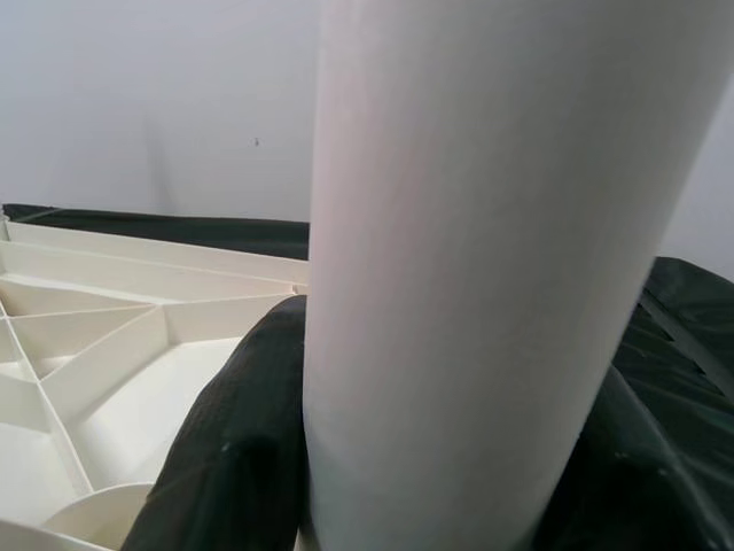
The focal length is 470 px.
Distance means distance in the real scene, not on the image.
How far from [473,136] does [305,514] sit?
0.178ft

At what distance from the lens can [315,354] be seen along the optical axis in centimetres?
5.7

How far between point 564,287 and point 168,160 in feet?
2.765

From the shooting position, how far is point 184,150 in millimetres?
785

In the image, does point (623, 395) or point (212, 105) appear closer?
point (623, 395)

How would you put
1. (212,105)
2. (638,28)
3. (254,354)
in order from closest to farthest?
(638,28) → (254,354) → (212,105)

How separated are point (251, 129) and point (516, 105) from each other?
781 millimetres

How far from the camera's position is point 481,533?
0.056 m

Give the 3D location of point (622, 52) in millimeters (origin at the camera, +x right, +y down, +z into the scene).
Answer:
(25, -21, 45)

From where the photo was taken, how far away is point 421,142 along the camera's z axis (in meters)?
0.053

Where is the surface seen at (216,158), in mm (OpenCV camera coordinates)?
(-255, -191, 784)

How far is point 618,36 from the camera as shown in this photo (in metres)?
0.044

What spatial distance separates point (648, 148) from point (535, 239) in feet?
0.050

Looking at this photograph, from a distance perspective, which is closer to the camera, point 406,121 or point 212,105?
point 406,121

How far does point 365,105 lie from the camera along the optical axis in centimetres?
5.5

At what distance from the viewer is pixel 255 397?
57 mm

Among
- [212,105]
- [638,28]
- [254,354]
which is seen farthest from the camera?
[212,105]

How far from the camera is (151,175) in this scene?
0.798 meters

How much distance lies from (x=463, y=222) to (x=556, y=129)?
0.014m

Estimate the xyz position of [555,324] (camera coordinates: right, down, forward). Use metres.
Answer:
(0.023, 0.007, 0.056)

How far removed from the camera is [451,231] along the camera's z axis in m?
0.054
